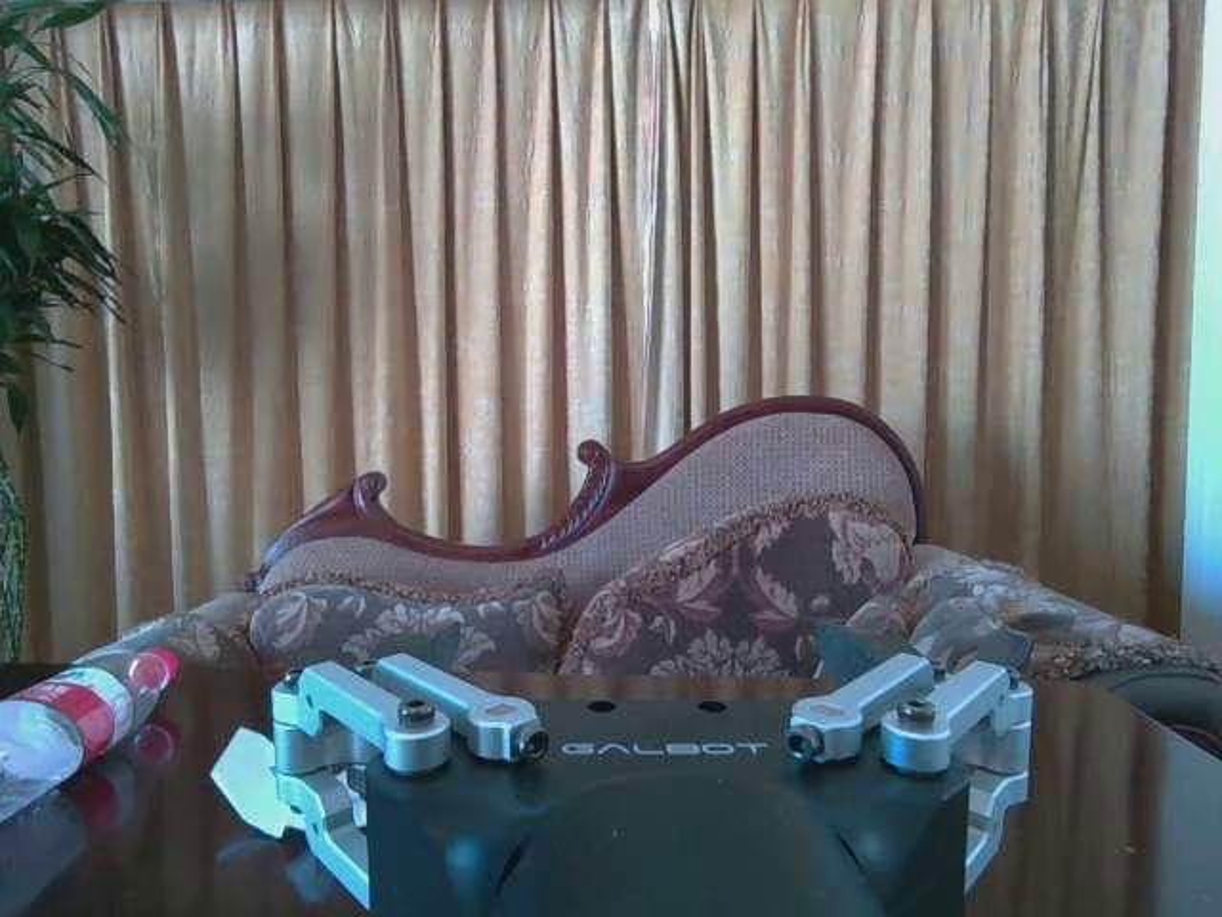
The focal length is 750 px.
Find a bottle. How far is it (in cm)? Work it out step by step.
Pixel: (69, 717)
Opposite edges: (48, 679), (101, 756)
Span in the image = sqrt((101 - 48)**2 + (756 - 679)**2) = 93 px
Real span ~ 6.4 cm
Distance from the camera = focal length * real span / span in the image = 750 * 6.4 / 93 = 51.6 cm
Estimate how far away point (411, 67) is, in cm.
234.7
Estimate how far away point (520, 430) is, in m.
2.415
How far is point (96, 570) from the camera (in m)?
2.489
